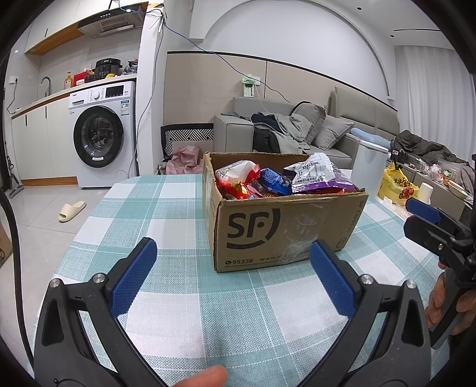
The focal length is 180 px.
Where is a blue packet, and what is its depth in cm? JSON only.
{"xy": [274, 182], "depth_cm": 29.2}
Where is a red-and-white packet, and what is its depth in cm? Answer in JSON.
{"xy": [235, 176], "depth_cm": 28.9}
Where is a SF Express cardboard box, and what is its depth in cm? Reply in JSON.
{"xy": [286, 232], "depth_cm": 25.3}
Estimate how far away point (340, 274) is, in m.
0.07
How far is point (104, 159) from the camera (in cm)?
161.5
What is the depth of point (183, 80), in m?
2.19
